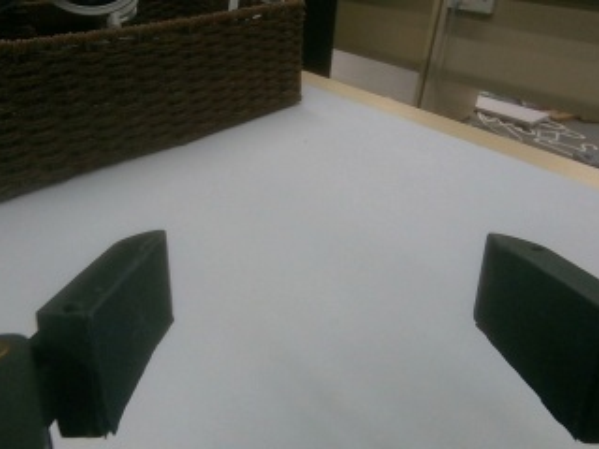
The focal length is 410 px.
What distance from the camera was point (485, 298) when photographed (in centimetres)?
10.0

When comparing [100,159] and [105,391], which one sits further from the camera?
[100,159]

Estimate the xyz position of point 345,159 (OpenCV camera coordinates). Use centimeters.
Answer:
(4.7, -6.6, 42.2)

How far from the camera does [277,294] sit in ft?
0.89

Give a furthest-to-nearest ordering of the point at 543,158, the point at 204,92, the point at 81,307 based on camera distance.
the point at 543,158, the point at 204,92, the point at 81,307

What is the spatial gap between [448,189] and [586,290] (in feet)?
1.06

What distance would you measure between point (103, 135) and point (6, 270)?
6.01 inches

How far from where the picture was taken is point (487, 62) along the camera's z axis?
1482 mm

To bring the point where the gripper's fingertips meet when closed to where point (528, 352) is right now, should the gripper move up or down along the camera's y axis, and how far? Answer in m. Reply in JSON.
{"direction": "down", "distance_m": 0.020}

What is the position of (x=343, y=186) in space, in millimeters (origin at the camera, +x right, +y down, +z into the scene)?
(40, -36, 380)

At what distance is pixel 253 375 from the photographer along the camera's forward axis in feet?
0.73

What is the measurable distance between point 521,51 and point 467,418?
151.5 centimetres

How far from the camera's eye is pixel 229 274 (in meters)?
0.28

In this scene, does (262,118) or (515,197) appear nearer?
(515,197)

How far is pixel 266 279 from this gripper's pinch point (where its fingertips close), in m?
0.17

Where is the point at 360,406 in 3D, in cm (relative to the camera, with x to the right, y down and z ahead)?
(3.1, 9.4, 21.1)

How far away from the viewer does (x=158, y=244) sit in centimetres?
8.9

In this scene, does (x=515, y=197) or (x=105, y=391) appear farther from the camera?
(x=515, y=197)

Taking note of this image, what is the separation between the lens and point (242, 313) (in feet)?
0.84

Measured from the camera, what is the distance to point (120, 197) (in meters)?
0.35

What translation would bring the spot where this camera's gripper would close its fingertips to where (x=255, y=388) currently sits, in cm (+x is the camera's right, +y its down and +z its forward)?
(-2.8, 8.1, 10.3)

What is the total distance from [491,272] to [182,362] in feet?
0.60

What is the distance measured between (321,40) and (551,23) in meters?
0.72

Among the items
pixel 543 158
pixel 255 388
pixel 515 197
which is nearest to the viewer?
pixel 255 388

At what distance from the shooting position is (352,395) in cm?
21.5

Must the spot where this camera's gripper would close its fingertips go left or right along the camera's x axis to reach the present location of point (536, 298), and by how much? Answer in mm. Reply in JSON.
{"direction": "right", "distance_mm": 43}

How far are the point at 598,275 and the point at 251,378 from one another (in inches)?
10.08
